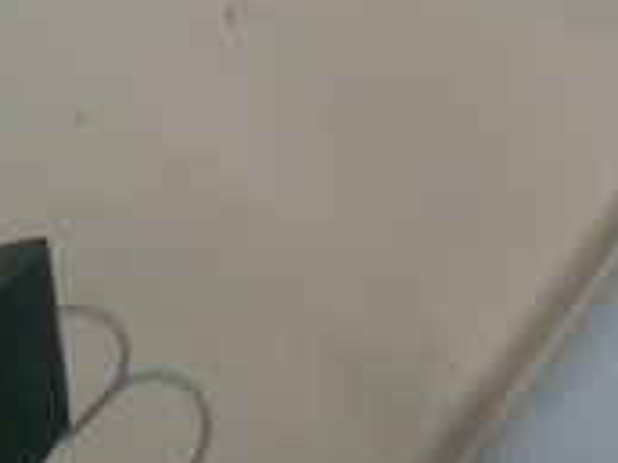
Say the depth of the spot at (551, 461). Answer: 15.5 centimeters.
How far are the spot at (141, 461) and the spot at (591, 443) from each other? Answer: 9.0 centimeters.
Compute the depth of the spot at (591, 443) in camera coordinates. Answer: 15.7 centimeters.
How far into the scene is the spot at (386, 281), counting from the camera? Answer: 16.8 centimeters.
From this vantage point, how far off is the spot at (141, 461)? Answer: 15.4 centimeters.
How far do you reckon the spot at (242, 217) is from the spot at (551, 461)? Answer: 8.3 centimeters.
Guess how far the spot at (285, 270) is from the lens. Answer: 16.9 centimeters.
